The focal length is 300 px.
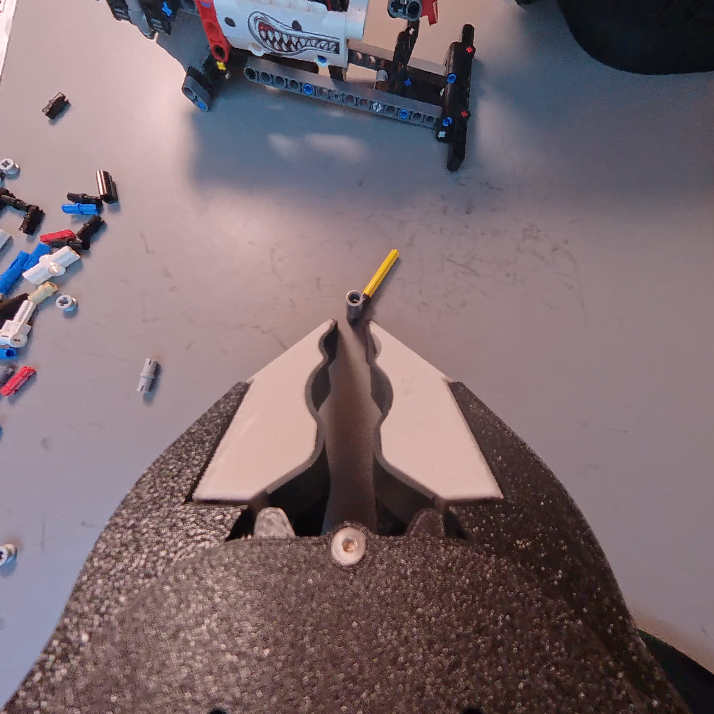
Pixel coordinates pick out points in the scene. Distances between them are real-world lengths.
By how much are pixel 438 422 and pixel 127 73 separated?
279 millimetres

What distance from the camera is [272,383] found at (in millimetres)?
95

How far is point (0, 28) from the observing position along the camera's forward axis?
19.2cm

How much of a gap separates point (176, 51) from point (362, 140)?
4.29 inches

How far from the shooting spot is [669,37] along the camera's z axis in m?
0.181

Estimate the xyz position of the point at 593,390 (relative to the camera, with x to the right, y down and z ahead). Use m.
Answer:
(0.118, 0.017, 0.149)

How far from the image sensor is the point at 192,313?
15.5 cm

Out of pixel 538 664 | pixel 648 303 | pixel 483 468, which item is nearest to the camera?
pixel 538 664

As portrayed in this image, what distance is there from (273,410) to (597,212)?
0.209 meters

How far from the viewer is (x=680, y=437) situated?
14.5 cm

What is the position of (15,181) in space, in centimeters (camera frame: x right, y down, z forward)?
(-19.3, -9.9, 17.0)

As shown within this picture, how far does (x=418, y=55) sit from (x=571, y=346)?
0.686 feet

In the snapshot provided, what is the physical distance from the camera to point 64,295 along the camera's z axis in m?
0.152

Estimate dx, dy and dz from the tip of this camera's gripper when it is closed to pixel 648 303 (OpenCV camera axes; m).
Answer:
(0.156, -0.014, 0.008)

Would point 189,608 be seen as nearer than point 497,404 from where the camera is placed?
Yes

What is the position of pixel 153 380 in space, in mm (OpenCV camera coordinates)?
(-100, 12, 147)

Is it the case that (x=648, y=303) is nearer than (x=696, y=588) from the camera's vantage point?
No

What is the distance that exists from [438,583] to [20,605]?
0.605 feet

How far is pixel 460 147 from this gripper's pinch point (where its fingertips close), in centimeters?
11.8

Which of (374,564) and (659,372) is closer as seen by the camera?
(374,564)

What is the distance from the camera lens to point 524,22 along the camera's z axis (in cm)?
20.5

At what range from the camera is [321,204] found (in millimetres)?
171

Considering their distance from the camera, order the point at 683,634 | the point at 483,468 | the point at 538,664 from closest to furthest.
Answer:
the point at 538,664
the point at 483,468
the point at 683,634

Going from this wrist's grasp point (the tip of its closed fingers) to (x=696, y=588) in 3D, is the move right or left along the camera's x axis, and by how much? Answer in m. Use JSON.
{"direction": "right", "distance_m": 0.148}

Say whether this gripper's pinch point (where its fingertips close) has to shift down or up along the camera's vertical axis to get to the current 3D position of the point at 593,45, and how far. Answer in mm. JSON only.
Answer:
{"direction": "up", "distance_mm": 187}

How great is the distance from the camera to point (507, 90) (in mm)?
191

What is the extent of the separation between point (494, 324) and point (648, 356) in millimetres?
80
